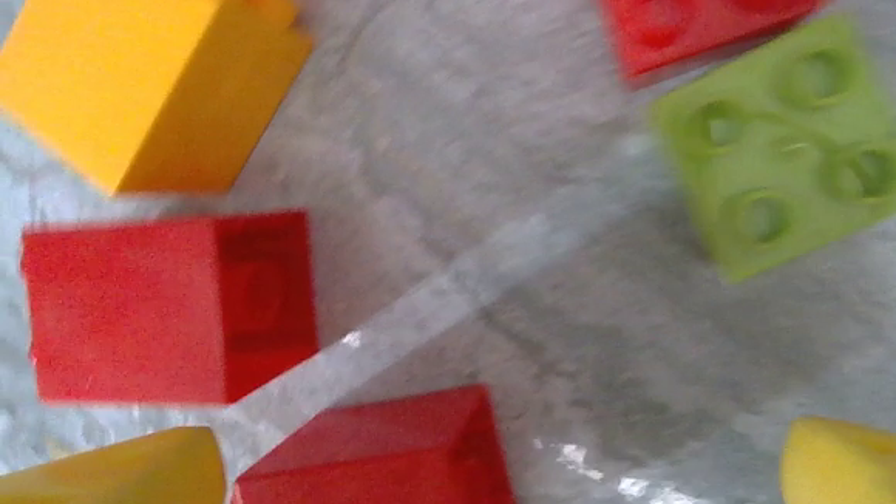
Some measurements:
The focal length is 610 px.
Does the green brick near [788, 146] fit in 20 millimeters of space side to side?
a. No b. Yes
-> a
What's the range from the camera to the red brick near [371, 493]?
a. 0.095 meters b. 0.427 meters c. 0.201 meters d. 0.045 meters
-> a
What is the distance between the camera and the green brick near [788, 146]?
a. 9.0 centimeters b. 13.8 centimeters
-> a
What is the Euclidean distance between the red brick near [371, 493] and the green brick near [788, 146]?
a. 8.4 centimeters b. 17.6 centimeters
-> a
